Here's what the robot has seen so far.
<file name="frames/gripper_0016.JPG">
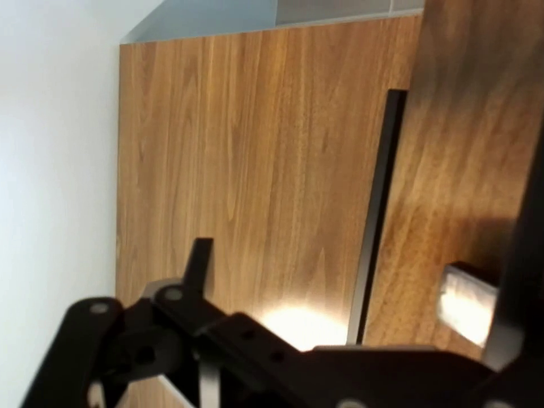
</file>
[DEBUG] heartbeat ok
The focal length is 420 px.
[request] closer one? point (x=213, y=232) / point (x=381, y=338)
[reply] point (x=381, y=338)
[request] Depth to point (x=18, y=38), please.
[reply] roughly 60.9 centimetres
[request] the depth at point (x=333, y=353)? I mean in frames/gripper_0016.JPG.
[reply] roughly 9.5 centimetres
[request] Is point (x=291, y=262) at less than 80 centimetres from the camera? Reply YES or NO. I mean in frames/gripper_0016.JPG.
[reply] YES
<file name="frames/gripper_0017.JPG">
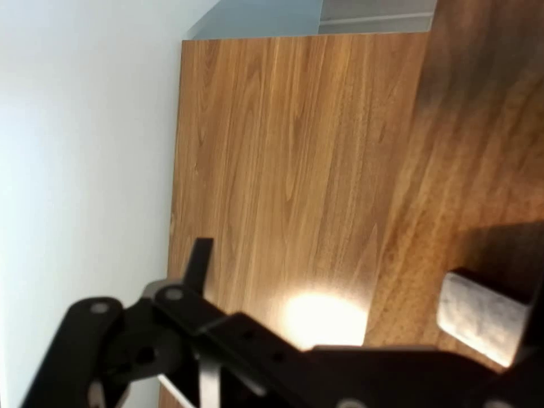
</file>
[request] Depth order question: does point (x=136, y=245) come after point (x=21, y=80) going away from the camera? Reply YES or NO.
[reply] YES
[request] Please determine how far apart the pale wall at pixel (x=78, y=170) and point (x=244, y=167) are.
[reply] roughly 32.6 centimetres
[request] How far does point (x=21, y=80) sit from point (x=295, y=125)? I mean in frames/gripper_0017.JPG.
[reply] roughly 45.9 centimetres
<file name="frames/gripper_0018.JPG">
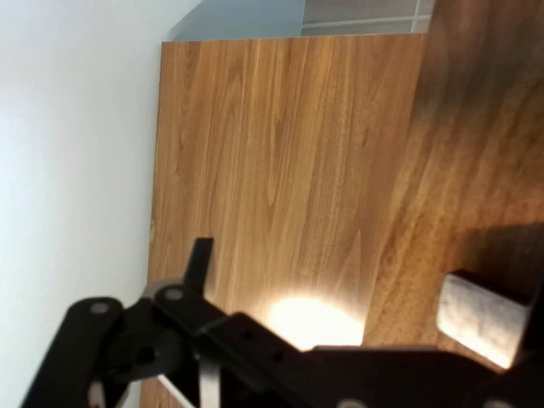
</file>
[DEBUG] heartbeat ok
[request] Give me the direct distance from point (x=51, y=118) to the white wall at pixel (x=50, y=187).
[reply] roughly 12.0 centimetres
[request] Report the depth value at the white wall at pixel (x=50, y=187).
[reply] roughly 70.8 centimetres
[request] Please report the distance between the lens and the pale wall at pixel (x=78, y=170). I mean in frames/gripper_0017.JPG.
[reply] roughly 73.6 centimetres
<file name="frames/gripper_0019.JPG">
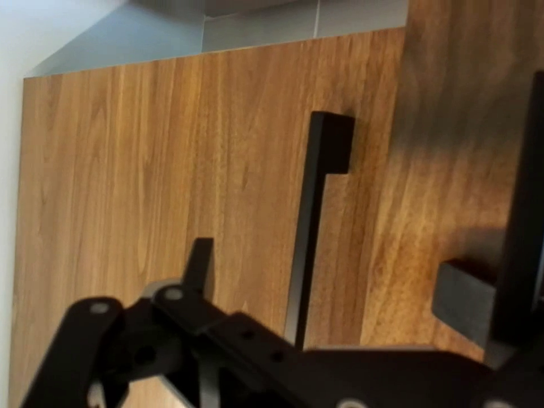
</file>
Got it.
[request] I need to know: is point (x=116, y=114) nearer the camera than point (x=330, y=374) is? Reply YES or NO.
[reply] NO
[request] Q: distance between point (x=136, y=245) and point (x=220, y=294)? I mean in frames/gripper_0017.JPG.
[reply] roughly 23.2 centimetres
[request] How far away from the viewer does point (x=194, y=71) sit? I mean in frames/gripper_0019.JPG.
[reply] roughly 35.9 centimetres
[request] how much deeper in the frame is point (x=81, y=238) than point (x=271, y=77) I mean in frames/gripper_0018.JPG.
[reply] roughly 24.0 centimetres
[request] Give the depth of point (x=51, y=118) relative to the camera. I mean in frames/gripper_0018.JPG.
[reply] roughly 67.9 centimetres
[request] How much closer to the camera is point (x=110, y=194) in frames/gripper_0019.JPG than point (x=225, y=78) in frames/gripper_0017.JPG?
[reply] 20.8 centimetres
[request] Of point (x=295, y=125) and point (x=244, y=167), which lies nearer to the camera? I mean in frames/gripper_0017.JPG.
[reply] point (x=295, y=125)
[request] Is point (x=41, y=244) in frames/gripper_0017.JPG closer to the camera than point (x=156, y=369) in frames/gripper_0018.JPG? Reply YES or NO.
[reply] NO
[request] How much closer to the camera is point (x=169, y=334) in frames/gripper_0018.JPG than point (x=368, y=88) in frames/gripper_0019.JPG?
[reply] 14.6 centimetres
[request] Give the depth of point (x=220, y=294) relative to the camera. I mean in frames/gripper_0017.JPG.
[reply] roughly 72.1 centimetres
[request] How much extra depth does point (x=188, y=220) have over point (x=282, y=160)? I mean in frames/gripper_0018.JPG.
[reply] roughly 18.9 centimetres
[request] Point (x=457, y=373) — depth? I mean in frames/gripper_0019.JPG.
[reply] roughly 9.0 centimetres
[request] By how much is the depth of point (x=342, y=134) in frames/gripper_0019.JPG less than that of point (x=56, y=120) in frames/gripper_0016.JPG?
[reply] 41.4 centimetres
